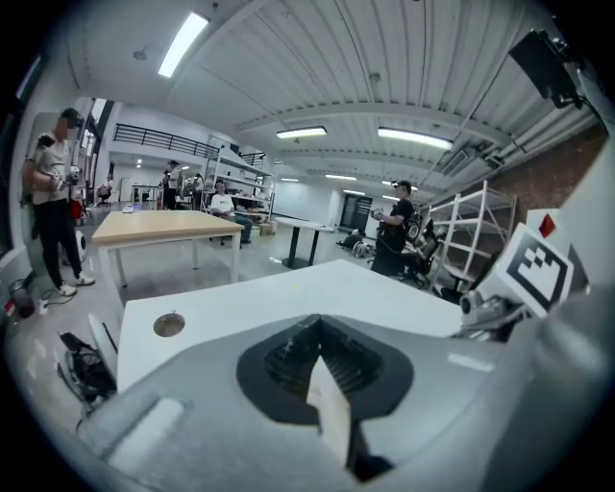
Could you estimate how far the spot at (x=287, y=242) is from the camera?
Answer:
3.48m from the camera.
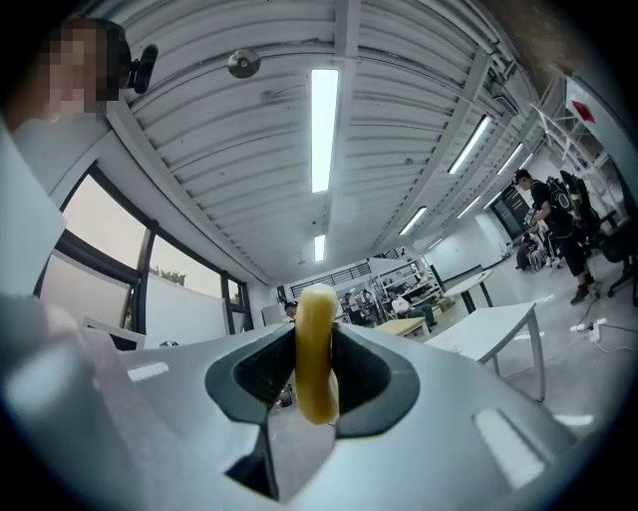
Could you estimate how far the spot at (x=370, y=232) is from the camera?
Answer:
3.70m from the camera.
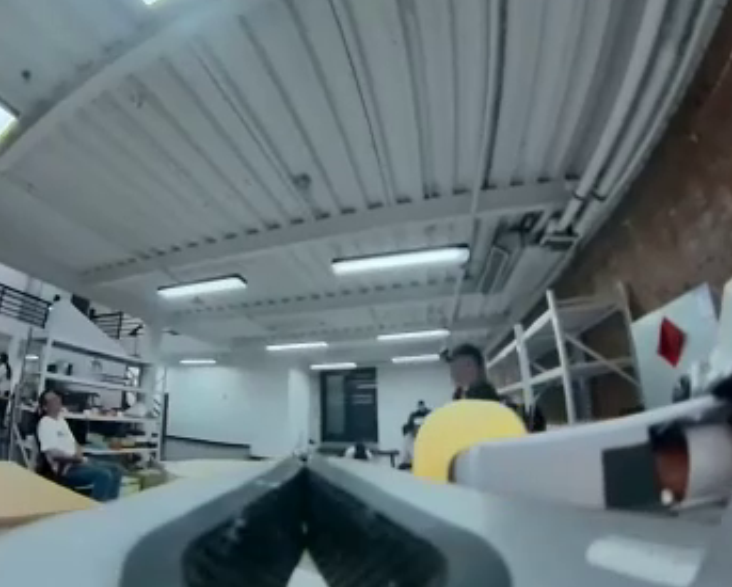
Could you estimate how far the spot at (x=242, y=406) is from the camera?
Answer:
4.27m from the camera.
